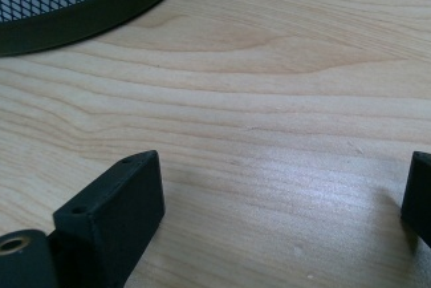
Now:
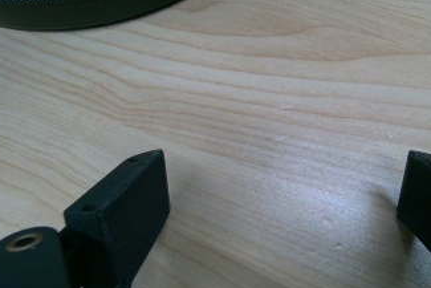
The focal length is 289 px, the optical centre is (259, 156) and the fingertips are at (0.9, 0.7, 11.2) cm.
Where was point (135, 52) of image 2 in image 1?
[91, 75]
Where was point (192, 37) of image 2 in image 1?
[152, 56]
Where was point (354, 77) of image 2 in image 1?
[322, 89]
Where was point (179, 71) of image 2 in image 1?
[139, 93]
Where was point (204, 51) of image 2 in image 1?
[165, 70]
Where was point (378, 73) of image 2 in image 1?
[347, 84]
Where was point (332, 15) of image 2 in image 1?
[297, 23]
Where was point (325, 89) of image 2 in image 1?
[292, 104]
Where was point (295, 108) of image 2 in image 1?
[261, 126]
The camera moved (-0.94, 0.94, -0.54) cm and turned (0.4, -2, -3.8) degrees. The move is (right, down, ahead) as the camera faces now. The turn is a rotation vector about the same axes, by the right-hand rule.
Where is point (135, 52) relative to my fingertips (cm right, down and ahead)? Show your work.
Match in image 1: (91, 75)
Lens distortion: small
With the camera's turn undone = (91, 75) rotated by (-0.4, 2, 3.8) degrees = (110, 68)
Shift in x = 110 − 135 = -25 px
Pixels from centre = 110 − 259 = -149 px
Depth = (focal length × move right − pixels from centre × move ahead) ÷ shift = (289 × (-0.94) − (-149) × (-0.54)) ÷ (-25) = (-271.66 − 80.46) ÷ (-25) = -352.12 ÷ (-25) = 14.1 cm
Right of the camera = (x − centre x) × depth ÷ focal length = (135 − 259) × 14.1 ÷ 289 = -6.0 cm
Down from the camera = (y − centre y) × depth ÷ focal length = (52 − 156) × 14.1 ÷ 289 = -5.1 cm
Offset = (right, down, depth) − fingertips = (-6.0, -5.1, 14.1) − (0.9, 0.7, 11.2) = (-6.9, -5.8, 2.9) cm
If I closed now, would that point be between the fingertips? no
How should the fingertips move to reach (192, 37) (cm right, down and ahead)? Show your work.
Match in image 1: (152, 56)
Lens distortion: small
With the camera's turn undone = (152, 56) rotated by (-0.4, 2, 3.8) degrees = (170, 53)
Shift in x = 170 − 192 = -22 px
Pixels from centre = 170 − 259 = -89 px
Depth = (focal length × move right − pixels from centre × move ahead) ÷ shift = (289 × (-0.94) − (-89) × (-0.54)) ÷ (-22) = (-271.66 − 48.06) ÷ (-22) = -319.72 ÷ (-22) = 14.5 cm
Right of the camera = (x − centre x) × depth ÷ focal length = (192 − 259) × 14.5 ÷ 289 = -3.4 cm
Down from the camera = (y − centre y) × depth ÷ focal length = (37 − 156) × 14.5 ÷ 289 = -6.0 cm
Offset = (right, down, depth) − fingertips = (-3.4, -6.0, 14.5) − (0.9, 0.7, 11.2) = (-4.3, -6.7, 3.3) cm
If I closed now, would that point be between the fingertips? no
